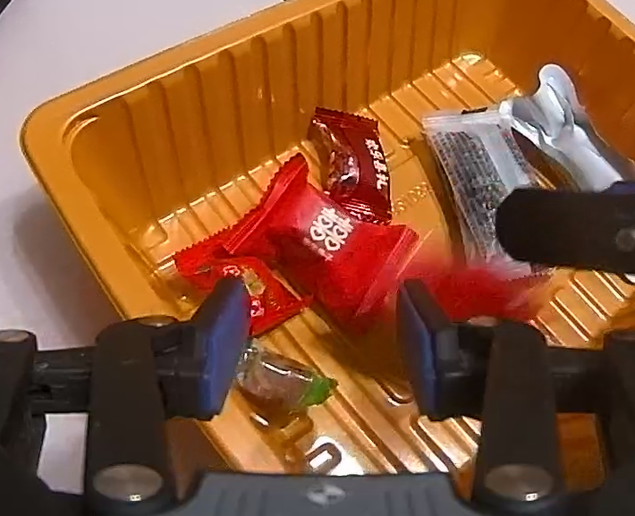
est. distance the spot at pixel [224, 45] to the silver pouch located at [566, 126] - 17.1 cm
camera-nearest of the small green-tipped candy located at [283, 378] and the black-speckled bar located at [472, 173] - the small green-tipped candy
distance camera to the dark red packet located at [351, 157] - 28.8 cm
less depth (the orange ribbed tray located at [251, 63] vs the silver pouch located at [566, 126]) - the orange ribbed tray
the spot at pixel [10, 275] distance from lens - 25.6 cm
